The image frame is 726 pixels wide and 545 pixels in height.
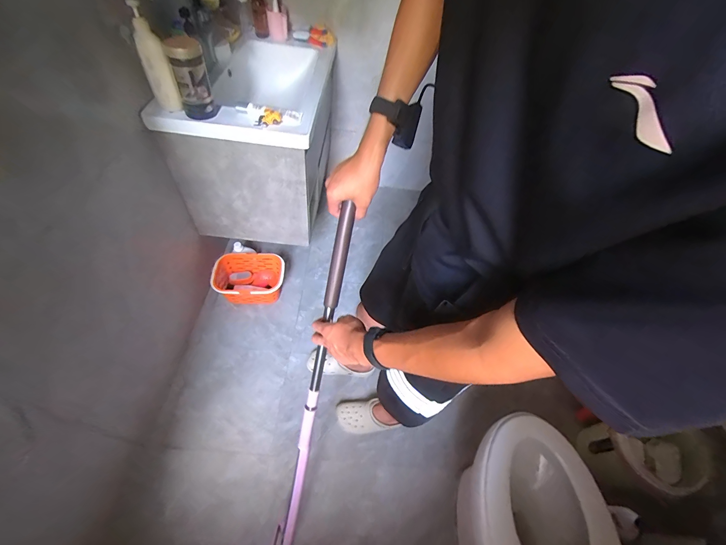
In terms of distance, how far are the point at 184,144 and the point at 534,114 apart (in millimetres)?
1099

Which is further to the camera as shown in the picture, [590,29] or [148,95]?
[148,95]

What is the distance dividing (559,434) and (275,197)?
122.0cm

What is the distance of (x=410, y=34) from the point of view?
1.417 ft

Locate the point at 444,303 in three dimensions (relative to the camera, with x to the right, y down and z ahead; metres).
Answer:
(0.112, 0.043, 0.433)

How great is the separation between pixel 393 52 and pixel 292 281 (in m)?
1.321

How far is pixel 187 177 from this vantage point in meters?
1.136

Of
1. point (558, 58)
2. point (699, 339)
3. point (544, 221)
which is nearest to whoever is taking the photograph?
point (699, 339)

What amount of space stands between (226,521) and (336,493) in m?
0.380

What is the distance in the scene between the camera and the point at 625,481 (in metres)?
1.086

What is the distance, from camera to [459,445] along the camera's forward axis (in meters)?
1.207

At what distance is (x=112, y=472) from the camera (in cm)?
102.0

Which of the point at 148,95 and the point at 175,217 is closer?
the point at 148,95

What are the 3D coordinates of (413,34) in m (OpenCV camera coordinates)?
(0.070, -0.325, 0.430)

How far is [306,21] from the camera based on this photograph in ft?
4.340

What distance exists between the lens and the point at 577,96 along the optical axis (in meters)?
0.175

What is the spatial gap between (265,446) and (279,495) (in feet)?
0.571

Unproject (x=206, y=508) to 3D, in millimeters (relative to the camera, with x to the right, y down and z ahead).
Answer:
(-541, 817, 1089)

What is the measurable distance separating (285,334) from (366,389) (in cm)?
45.6

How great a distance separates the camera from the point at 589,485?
0.859 m

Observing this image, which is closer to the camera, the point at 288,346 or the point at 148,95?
the point at 148,95

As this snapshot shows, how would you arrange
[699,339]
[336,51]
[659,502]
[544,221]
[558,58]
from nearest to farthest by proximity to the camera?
[699,339] → [558,58] → [544,221] → [659,502] → [336,51]

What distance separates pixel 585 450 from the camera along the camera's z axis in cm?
120.8
